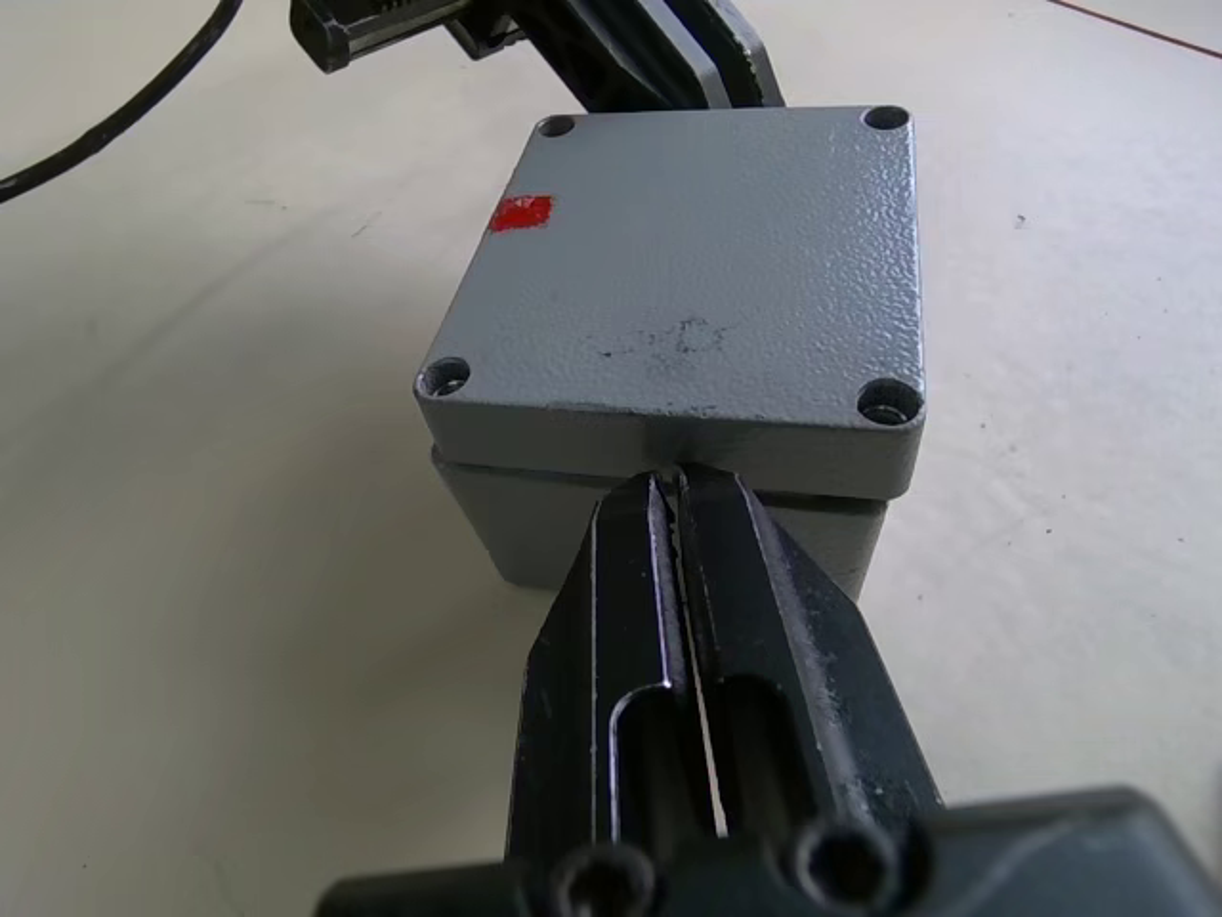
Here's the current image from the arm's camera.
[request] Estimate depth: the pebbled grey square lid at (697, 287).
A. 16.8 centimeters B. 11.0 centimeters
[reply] B.
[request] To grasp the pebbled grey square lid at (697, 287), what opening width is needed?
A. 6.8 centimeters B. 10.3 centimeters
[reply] A.
